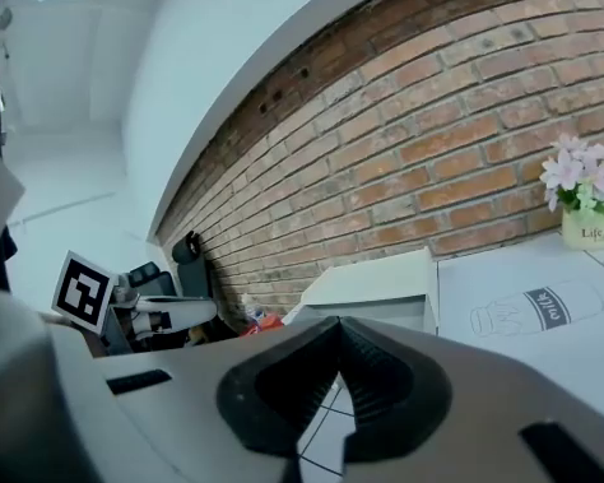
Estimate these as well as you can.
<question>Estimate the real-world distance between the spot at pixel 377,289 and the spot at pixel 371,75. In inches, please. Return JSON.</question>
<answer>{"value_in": 19.1}</answer>
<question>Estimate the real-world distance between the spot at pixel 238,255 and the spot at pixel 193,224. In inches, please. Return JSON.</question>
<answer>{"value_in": 21.0}</answer>
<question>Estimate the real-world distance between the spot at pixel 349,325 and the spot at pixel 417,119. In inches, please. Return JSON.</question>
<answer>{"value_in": 17.8}</answer>
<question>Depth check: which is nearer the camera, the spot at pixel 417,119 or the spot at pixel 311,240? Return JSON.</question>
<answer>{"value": "spot at pixel 417,119"}</answer>
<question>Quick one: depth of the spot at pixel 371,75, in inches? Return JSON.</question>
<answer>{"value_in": 13.7}</answer>
